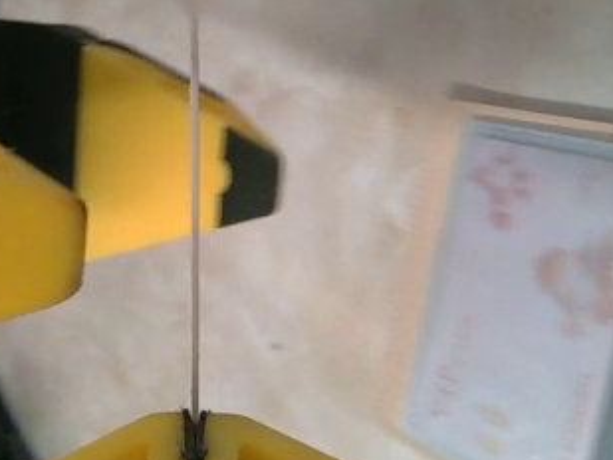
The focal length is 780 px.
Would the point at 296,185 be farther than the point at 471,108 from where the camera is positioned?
Yes

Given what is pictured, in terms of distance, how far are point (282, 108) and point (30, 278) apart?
8.35 inches

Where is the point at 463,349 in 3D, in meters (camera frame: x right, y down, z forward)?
(0.042, 0.033, 0.228)

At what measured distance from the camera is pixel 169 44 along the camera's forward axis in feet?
1.243

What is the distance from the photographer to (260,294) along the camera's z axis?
1.026 ft

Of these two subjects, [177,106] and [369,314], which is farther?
[369,314]

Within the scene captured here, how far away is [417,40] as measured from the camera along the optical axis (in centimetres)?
25.5

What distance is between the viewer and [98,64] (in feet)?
0.611

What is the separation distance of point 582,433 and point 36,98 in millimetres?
157

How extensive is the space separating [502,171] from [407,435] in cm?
8.7

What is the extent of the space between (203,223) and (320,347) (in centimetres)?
11.5

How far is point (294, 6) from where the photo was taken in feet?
0.998

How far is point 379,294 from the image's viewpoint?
26.4 cm

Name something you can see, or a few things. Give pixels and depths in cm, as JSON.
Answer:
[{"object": "pale card", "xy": [530, 314], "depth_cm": 21.2}]

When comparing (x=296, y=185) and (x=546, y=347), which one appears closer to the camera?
(x=546, y=347)

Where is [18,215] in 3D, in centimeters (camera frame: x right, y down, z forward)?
(-3.8, -0.2, 10.1)

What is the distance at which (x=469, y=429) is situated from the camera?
8.89 inches

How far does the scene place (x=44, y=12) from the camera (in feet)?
1.685
